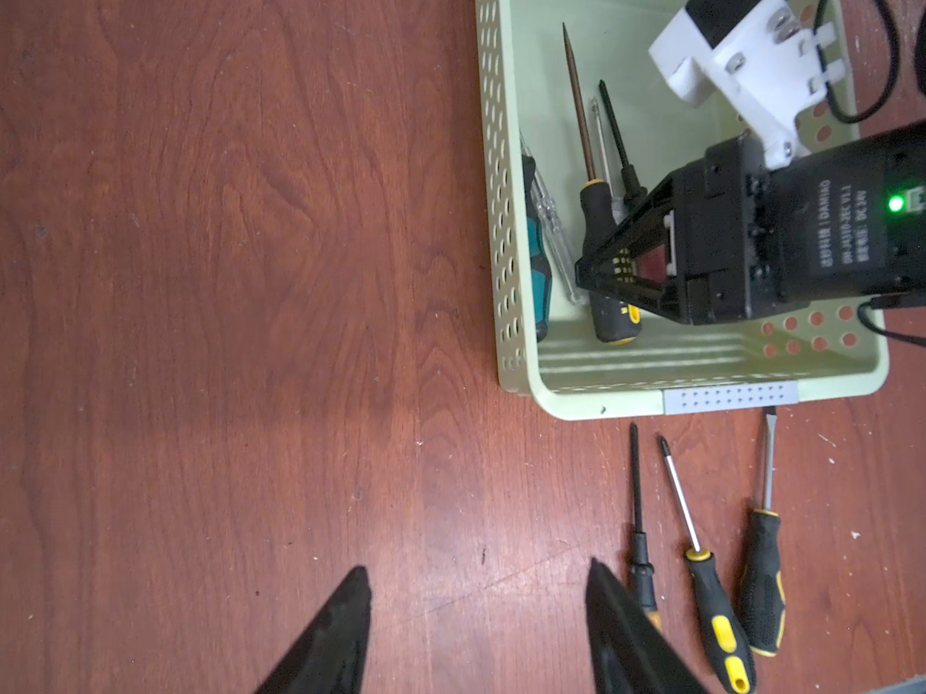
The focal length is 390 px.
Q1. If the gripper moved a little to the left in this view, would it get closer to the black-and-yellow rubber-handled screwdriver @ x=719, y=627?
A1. no

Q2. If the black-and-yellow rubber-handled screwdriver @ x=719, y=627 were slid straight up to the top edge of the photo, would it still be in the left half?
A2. no

